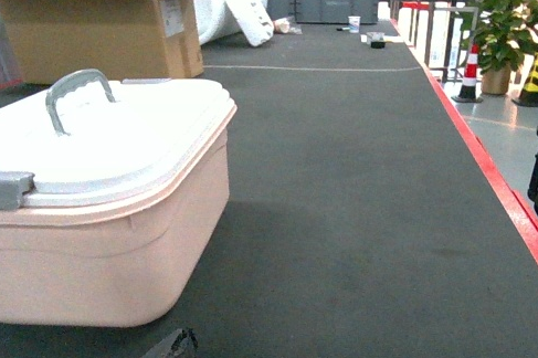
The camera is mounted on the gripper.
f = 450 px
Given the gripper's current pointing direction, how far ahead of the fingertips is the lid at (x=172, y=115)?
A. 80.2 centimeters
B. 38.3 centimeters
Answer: B
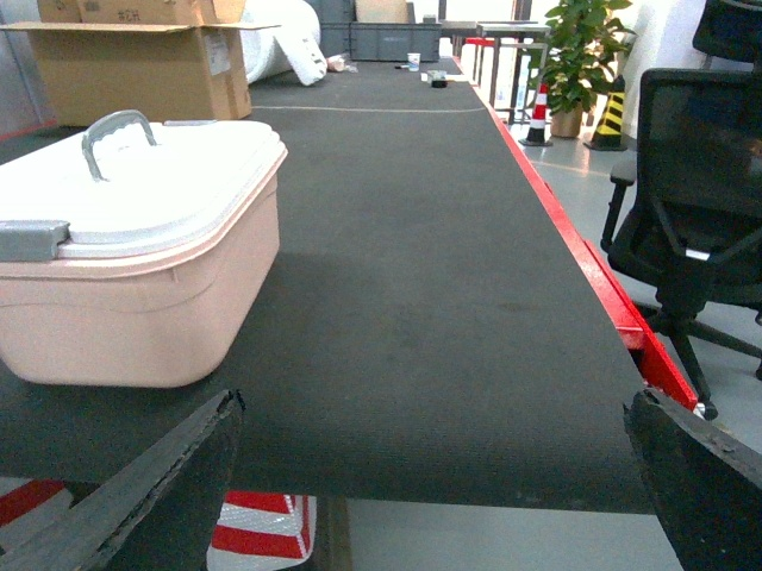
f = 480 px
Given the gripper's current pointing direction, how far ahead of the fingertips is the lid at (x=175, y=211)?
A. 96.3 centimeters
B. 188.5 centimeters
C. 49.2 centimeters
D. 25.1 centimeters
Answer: D
